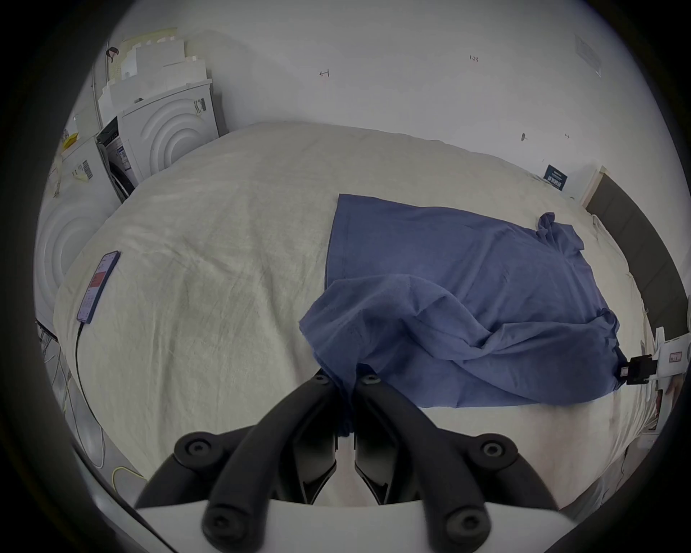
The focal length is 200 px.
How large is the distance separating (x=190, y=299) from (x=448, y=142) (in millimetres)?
1091

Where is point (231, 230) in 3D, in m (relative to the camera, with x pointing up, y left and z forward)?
(0.069, 0.170, 0.270)

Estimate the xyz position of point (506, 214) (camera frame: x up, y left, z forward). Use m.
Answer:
(0.141, -0.360, 0.350)

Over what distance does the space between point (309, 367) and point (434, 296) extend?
12.5cm

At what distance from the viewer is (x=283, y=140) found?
545mm

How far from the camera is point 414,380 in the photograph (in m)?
0.158

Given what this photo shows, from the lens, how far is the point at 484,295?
21.4cm

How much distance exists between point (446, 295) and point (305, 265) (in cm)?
15.7

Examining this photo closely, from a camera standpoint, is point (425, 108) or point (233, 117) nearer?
point (425, 108)

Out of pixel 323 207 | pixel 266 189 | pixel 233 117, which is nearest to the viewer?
pixel 323 207

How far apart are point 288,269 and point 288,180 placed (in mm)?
226

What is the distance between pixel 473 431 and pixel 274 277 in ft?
0.876

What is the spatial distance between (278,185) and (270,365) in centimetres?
31.4

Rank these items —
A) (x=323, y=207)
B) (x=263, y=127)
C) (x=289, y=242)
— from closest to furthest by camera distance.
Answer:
(x=289, y=242) < (x=323, y=207) < (x=263, y=127)

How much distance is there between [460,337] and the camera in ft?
0.551

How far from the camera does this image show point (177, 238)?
0.260 m

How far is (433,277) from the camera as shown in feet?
0.744

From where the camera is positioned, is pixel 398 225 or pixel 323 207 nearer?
pixel 398 225

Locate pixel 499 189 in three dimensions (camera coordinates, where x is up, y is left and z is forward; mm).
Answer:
(251, -437, 438)

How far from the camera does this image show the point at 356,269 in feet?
0.768

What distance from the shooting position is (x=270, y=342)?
18.1 cm

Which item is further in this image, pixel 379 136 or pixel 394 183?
pixel 379 136

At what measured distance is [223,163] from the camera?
0.430 m
